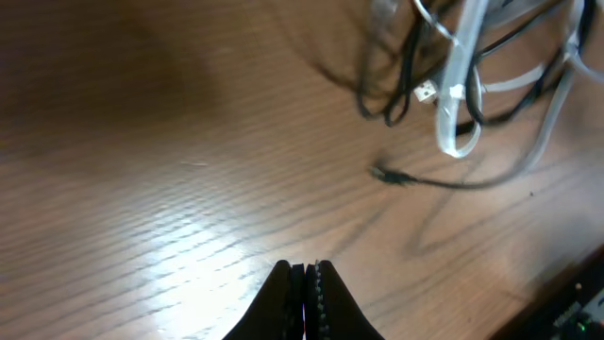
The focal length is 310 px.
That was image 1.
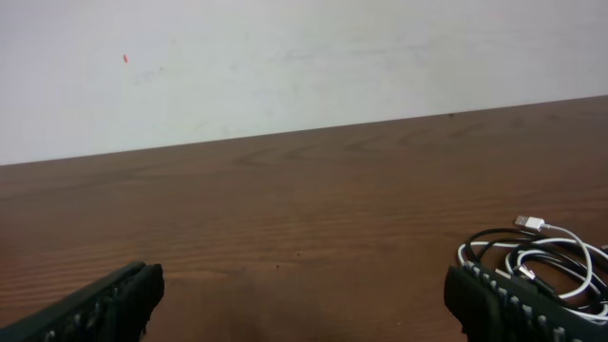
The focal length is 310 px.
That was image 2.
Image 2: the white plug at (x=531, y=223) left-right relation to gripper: Right
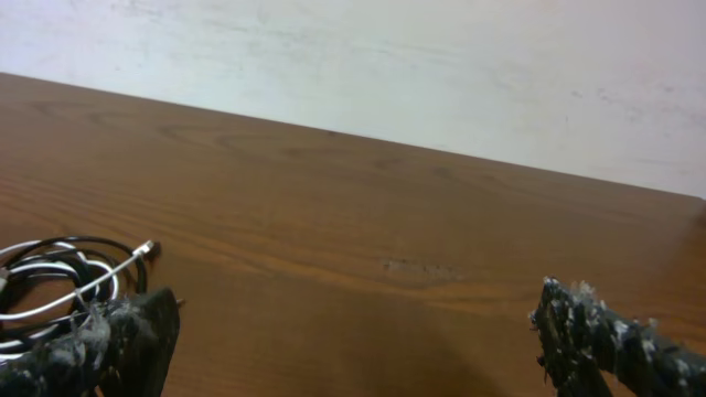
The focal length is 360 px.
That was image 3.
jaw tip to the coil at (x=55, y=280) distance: 304 mm
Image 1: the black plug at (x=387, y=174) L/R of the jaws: Right
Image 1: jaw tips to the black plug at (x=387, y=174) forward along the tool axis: 124 mm
